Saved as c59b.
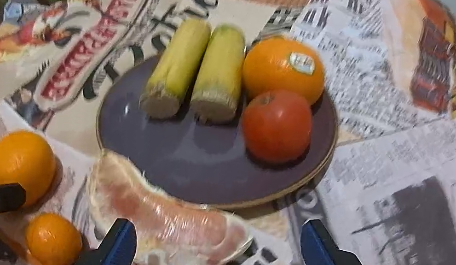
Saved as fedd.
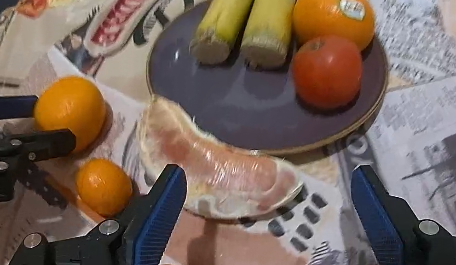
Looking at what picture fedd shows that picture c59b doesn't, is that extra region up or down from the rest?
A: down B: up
A
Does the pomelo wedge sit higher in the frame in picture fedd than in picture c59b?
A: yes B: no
A
